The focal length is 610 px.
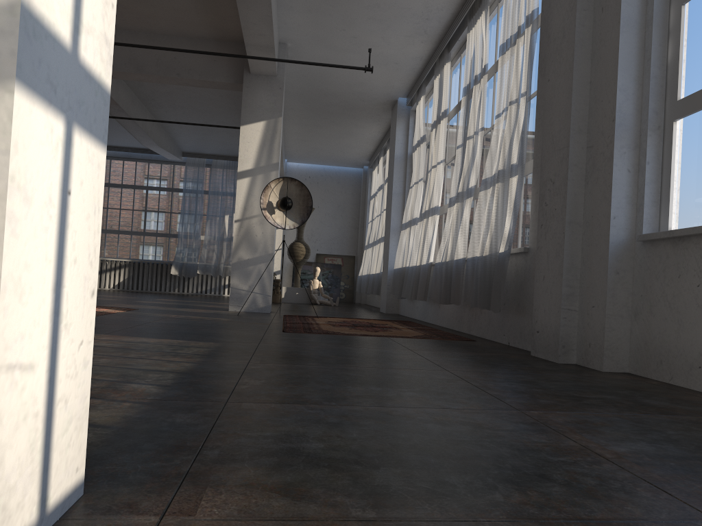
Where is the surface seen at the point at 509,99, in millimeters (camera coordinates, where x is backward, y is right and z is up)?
(-5638, 1232, 1642)

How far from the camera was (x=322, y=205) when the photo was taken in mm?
17871

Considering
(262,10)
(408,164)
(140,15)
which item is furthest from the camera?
(408,164)

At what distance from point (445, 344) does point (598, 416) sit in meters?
2.90

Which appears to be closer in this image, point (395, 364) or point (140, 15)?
point (395, 364)

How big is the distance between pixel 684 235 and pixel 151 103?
11520mm

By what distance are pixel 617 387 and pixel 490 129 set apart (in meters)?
4.20

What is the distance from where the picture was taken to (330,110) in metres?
12.2

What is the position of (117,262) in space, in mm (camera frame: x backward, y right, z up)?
(-16723, -7143, 375)

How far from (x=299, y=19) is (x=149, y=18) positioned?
2110 mm

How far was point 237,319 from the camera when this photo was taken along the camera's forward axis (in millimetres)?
6924

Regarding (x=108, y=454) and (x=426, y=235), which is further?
(x=426, y=235)

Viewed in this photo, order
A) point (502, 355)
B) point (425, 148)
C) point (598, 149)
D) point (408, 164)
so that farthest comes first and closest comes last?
1. point (408, 164)
2. point (425, 148)
3. point (502, 355)
4. point (598, 149)

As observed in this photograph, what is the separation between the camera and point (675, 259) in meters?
3.42

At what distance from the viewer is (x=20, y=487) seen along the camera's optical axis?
35.5 inches

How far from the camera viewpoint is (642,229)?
12.4 feet

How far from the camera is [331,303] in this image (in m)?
13.6

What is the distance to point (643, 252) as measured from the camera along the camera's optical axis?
12.3ft

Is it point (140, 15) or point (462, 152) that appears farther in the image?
point (140, 15)

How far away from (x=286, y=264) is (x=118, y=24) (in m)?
9.69

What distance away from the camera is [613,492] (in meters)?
1.39

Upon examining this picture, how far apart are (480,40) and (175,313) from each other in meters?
4.86

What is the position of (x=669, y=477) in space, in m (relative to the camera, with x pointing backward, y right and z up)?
(-1.55, 0.75, -0.51)
